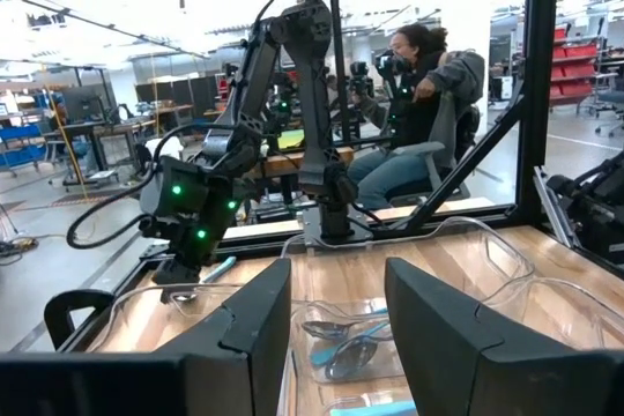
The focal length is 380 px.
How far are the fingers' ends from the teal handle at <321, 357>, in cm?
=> The separation between the fingertips and the teal handle at <321, 357> measures 35.2 cm.
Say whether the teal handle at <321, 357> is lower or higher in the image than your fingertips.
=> The teal handle at <321, 357> is lower in the image.
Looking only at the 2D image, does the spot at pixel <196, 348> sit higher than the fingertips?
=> No.
